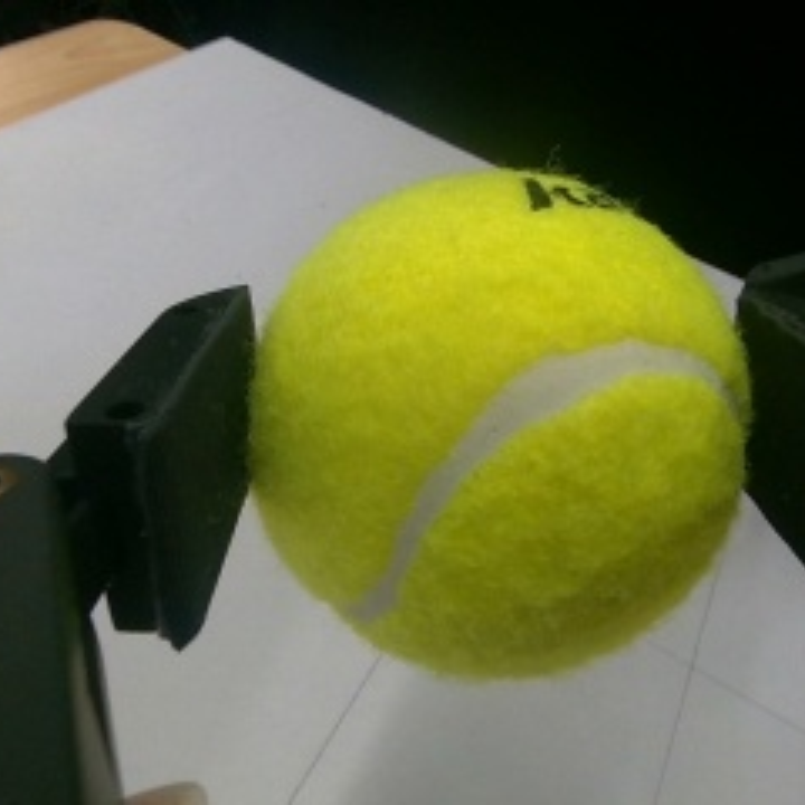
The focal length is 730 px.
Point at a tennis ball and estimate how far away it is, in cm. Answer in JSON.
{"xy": [498, 434], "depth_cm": 6.5}
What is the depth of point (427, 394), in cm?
6.6
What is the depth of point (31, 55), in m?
0.45
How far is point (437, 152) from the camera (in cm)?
44.8
